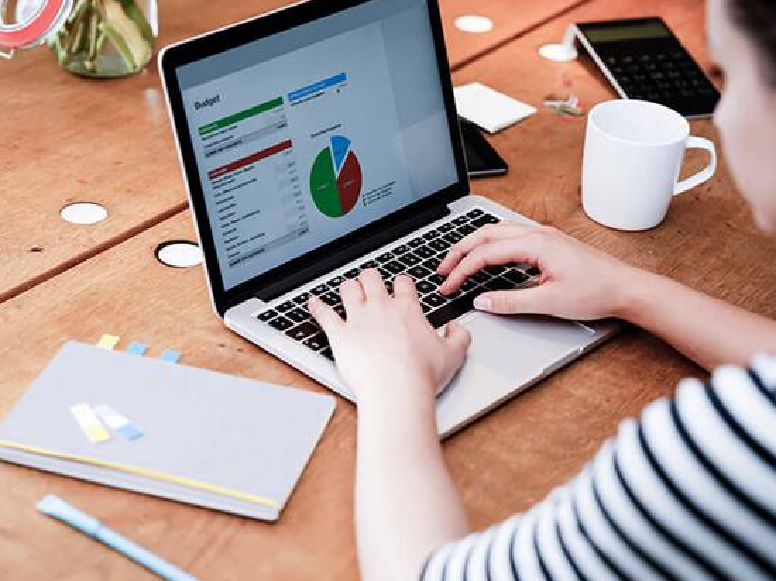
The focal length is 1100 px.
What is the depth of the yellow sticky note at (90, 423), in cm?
92.5
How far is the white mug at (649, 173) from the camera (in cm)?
127.5
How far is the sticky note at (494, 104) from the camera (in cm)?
152.6
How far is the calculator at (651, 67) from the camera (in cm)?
162.2
